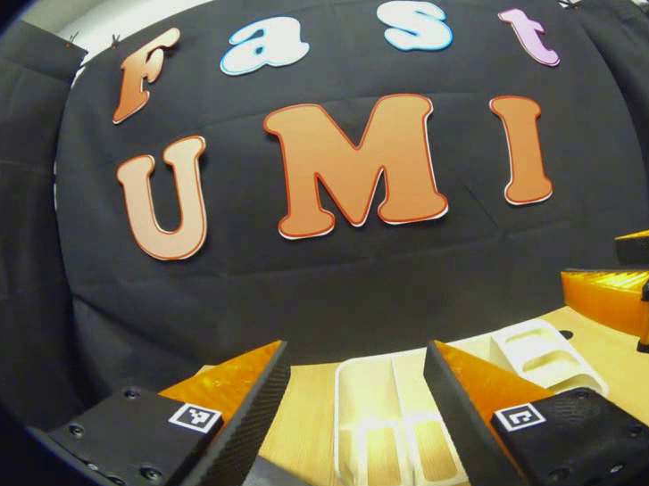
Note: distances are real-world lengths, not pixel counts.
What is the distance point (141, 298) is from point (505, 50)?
134.0 cm

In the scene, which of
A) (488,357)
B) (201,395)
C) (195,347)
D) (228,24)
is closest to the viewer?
(201,395)

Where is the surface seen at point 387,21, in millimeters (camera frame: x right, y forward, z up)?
(141, 500, 634)

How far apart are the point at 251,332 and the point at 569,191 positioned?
3.250 ft

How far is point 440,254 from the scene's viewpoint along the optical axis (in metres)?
0.62

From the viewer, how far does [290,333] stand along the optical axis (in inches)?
27.89

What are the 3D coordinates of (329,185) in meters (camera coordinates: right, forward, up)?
(0.010, 0.600, 0.141)

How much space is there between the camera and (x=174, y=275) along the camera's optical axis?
695 mm

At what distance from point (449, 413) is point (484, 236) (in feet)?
2.06

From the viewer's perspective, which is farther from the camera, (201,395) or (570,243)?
(570,243)

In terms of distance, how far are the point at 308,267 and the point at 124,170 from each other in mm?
610

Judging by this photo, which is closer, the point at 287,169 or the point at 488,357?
the point at 488,357

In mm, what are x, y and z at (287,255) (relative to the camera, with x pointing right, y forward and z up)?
(-85, 657, -33)

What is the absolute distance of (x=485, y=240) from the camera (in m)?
0.61

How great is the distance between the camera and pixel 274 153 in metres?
0.61

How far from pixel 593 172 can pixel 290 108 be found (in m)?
0.89

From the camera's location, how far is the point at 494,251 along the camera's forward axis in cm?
61.6

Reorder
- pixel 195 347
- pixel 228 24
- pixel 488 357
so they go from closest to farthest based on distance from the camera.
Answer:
pixel 488 357
pixel 228 24
pixel 195 347

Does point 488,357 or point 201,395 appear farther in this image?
point 488,357

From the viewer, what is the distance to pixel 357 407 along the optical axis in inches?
17.03

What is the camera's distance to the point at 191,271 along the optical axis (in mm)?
686

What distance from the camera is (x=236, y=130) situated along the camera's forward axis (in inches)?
23.58

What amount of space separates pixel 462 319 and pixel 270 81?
0.83 m
